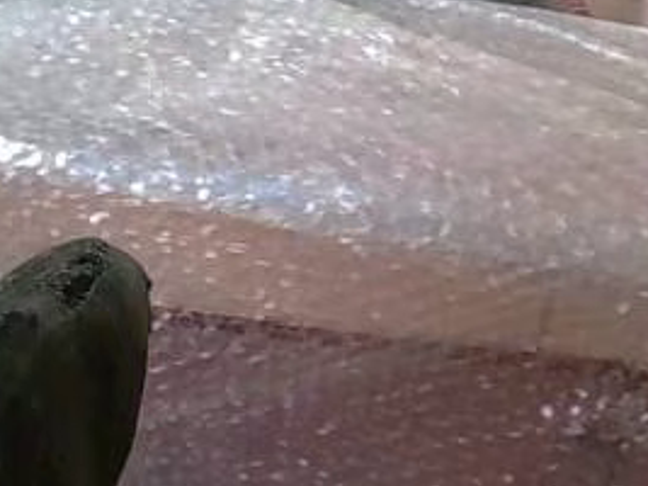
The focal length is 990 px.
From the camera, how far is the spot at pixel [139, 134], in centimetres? About 36.3 cm from the camera.
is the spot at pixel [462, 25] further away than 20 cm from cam Yes
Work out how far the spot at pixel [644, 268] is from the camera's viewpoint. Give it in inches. Maybe 13.2 in.
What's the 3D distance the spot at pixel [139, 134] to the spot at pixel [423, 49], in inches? 4.9 in or so.
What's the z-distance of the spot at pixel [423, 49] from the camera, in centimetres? The spot at pixel [423, 49] sits about 40.6 cm away.
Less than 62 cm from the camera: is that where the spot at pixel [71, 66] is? Yes
